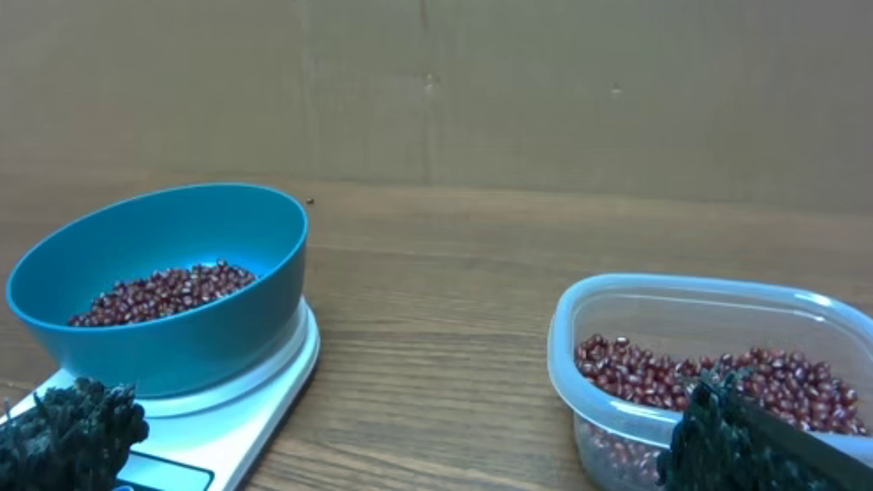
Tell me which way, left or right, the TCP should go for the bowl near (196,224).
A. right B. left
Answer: B
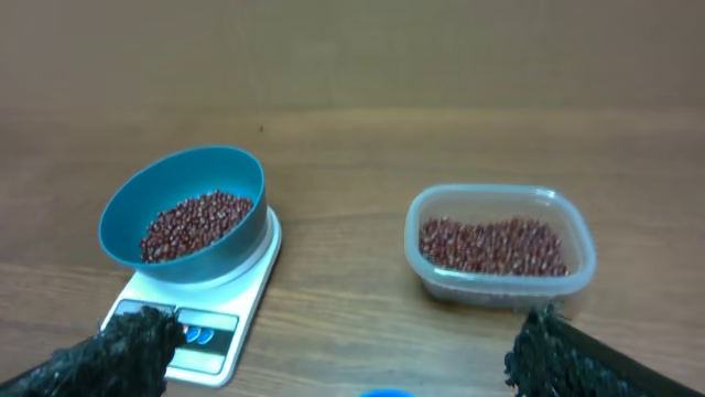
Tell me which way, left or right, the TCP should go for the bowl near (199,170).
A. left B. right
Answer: A
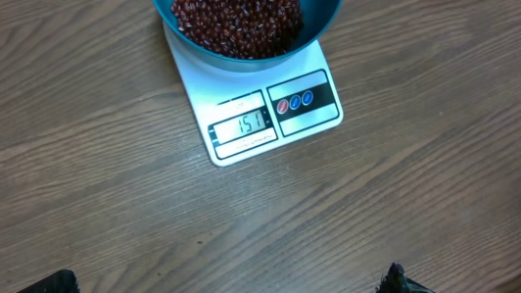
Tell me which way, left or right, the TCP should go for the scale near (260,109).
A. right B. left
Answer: A
